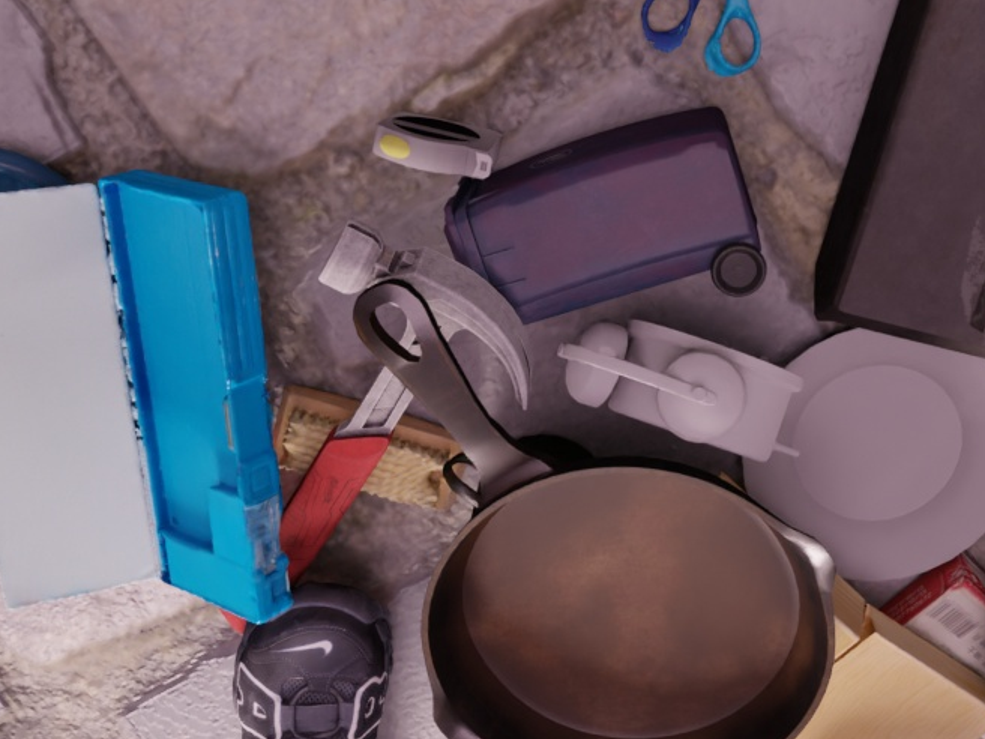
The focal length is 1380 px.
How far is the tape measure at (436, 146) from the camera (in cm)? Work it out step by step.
Opposite edges: (376, 132), (495, 156)
True span: about 6.6 cm
Apparent span = sqrt((495 - 376)^2 + (156 - 132)^2) = 121 px
Distance = focal length * true span / apparent span = 1380 * 6.6 / 121 = 75.3 cm
